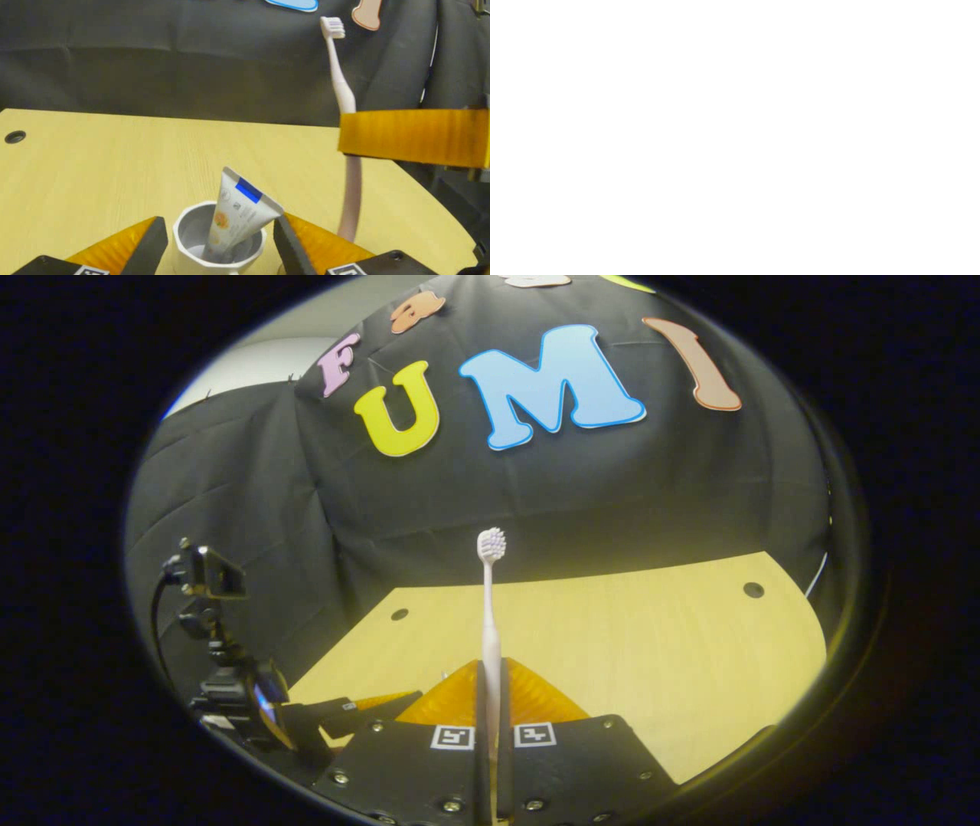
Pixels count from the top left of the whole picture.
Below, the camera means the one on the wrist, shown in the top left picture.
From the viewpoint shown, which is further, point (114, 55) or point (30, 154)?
point (114, 55)

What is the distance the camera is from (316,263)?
87mm

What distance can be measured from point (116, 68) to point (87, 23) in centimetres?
17.4

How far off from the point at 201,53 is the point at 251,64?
0.14 metres

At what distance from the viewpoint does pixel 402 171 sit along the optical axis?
22.01 inches

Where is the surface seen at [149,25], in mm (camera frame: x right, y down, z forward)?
(-229, -313, 450)

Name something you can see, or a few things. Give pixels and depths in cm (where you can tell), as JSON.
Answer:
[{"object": "white cup", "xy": [216, 260]}, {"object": "toothpaste tube", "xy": [238, 210], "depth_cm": 13.1}, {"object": "pale toothbrush", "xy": [341, 93]}, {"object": "wooden table", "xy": [67, 170], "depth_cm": 27.6}]

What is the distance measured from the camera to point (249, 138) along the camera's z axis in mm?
533

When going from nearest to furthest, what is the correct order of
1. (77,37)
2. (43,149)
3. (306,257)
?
(306,257) → (43,149) → (77,37)

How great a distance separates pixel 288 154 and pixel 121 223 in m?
0.39

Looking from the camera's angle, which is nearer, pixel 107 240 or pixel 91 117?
pixel 107 240

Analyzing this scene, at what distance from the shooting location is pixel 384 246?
29.4 centimetres

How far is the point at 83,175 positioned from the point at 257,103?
0.49m

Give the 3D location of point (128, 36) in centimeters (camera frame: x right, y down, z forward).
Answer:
(-28.9, -28.9, 45.1)

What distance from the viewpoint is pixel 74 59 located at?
443 millimetres

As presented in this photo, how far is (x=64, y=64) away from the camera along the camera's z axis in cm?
43.9

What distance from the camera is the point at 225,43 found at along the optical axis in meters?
0.52

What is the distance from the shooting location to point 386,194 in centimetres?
43.9
